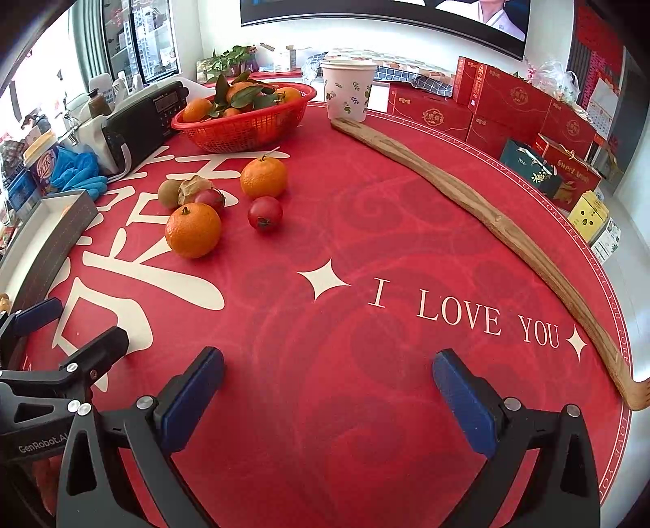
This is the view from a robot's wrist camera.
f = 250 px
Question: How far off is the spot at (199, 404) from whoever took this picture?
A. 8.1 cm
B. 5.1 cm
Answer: A.

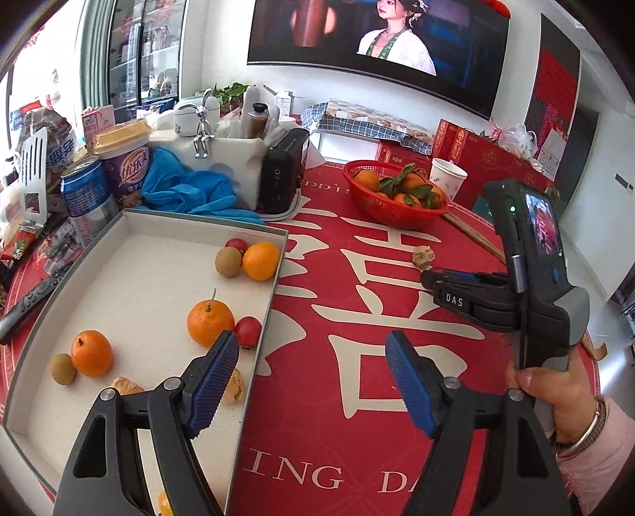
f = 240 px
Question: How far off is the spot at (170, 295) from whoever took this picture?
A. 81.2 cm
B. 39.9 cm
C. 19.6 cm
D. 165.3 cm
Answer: C.

